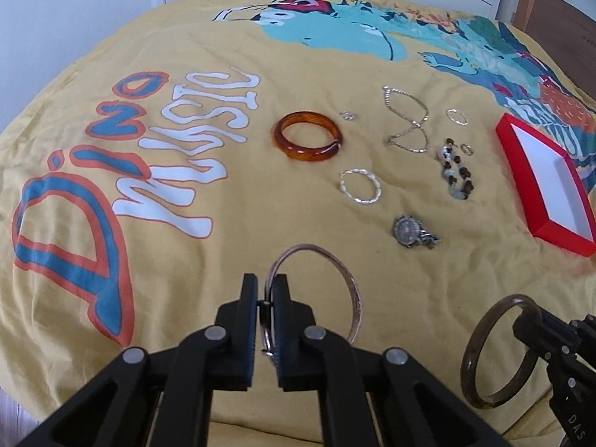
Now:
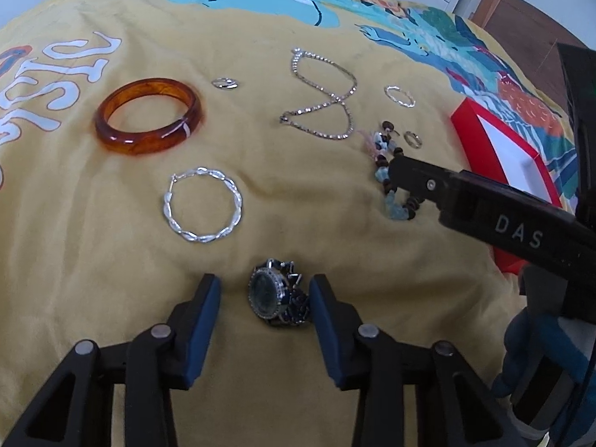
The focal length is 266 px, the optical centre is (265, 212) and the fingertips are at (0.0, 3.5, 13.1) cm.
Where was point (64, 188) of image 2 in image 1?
[277, 178]
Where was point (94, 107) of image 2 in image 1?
[268, 129]
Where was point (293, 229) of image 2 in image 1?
[409, 200]
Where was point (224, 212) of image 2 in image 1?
[371, 190]
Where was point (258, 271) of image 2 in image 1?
[402, 219]
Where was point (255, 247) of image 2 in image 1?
[395, 207]
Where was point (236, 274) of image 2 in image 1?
[386, 219]
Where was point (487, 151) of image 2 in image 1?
[520, 155]
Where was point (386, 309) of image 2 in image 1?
[466, 243]
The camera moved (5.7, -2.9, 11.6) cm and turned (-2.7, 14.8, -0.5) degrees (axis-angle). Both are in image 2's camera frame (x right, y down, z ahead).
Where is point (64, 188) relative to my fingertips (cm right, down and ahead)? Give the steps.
Same point in image 1: (277, 178)
Lens distortion: too large to triangulate
Depth by eye ≈ 11.1 cm
Right of the camera ≈ -10.6 cm
Down from the camera ≈ -1.3 cm
From the fingertips = (right, down, depth) - fingertips = (-10.6, -1.3, 11.1) - (0.0, 3.5, 13.1) = (-10.6, -4.8, -2.0) cm
Is that point where the fingertips would close? no
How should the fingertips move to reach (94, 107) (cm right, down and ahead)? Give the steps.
Same point in image 1: (268, 129)
Lens distortion: too large to triangulate
Depth by eye ≈ 14.9 cm
Right of the camera ≈ -12.1 cm
Down from the camera ≈ -7.4 cm
From the fingertips = (right, down, depth) - fingertips = (-12.1, -7.4, 14.9) - (0.0, 3.5, 13.1) = (-12.1, -10.9, 1.8) cm
Is that point where the fingertips would close? no
